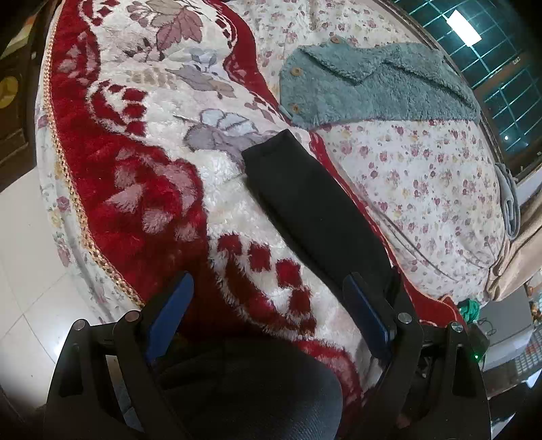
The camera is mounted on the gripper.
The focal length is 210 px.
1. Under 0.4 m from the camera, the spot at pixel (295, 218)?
Yes.
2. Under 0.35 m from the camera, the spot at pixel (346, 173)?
No.
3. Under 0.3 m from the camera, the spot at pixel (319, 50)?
No.
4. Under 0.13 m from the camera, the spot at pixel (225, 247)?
No.
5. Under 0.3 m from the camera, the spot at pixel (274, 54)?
No.
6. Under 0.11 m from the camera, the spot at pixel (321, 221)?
No.
